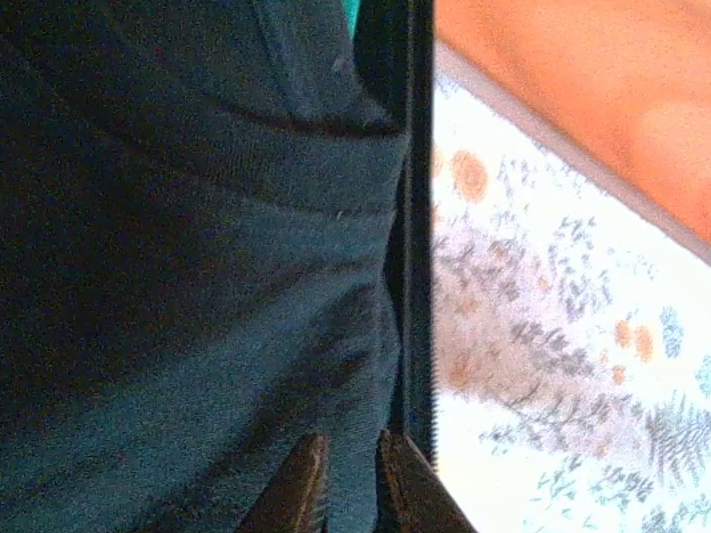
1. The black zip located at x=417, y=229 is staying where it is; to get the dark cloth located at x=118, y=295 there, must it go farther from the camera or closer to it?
Farther.
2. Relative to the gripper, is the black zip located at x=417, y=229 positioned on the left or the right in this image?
Right.
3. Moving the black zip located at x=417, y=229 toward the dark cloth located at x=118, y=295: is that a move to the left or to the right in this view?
Left.
